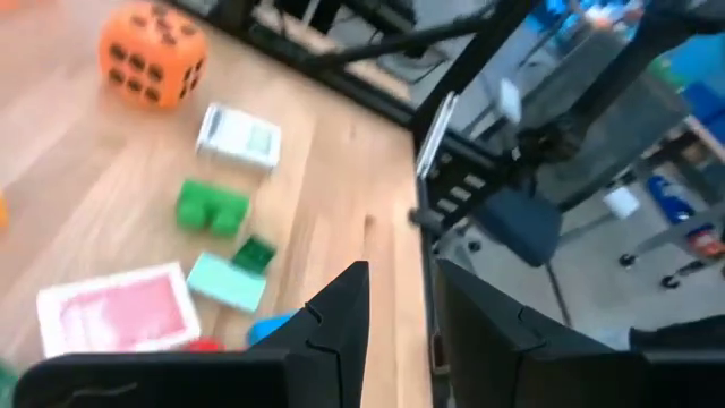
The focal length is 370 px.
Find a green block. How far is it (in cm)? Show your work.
Position in the image: (212, 207)
Endpoints: (178, 200), (243, 220)
Apparent span = √((243 − 178)² + (220 − 200)²) = 68 px
Real span ≈ 6.1 cm
Distance from the camera = focal length × real span / apparent span = 370 × 6.1 / 68 = 33.2 cm
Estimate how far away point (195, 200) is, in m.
0.341
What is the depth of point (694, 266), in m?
3.117
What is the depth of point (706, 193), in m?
3.102
